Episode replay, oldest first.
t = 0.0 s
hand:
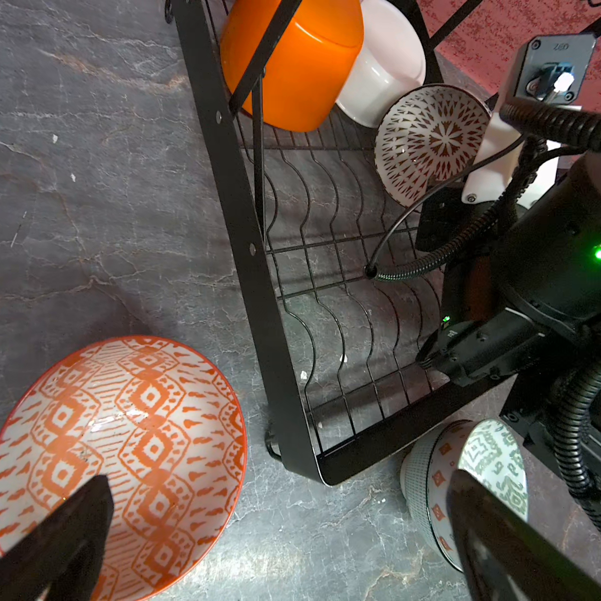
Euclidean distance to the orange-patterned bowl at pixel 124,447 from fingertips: 151mm
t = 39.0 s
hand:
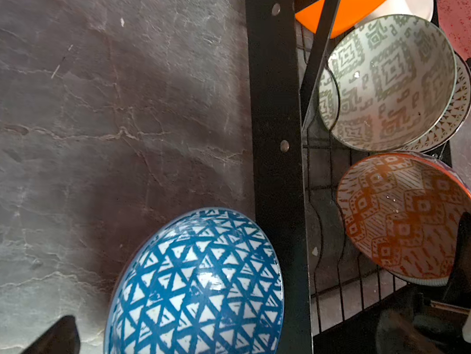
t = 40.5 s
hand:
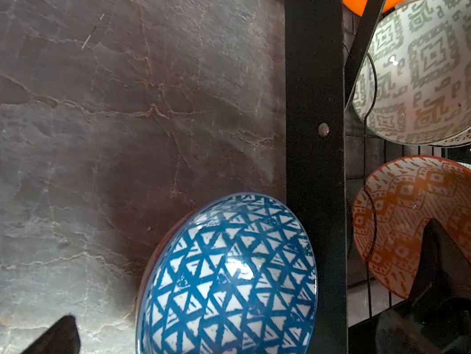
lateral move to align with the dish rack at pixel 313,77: 62mm right
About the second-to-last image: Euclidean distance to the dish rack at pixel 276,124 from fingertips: 153mm
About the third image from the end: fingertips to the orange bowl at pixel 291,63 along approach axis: 245mm
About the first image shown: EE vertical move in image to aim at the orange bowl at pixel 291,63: up
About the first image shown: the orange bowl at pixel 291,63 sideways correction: 13mm right
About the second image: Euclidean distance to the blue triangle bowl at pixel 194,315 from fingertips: 133mm
